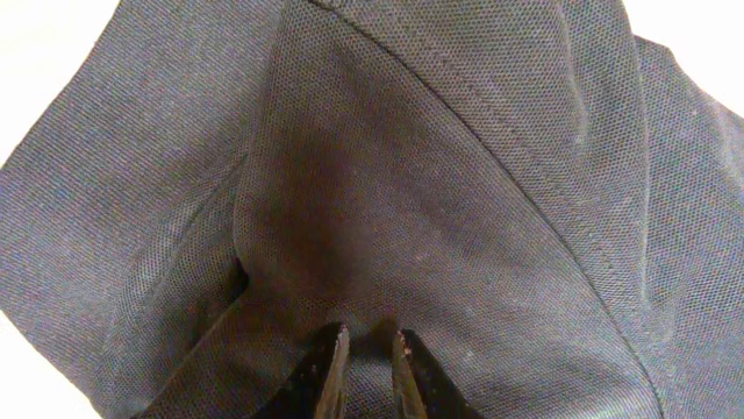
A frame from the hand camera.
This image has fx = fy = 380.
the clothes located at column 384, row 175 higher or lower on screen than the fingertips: higher
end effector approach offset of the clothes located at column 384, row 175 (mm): 27
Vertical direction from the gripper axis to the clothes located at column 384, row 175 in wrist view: up
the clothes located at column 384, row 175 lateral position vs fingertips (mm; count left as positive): -4
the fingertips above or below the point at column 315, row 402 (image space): above
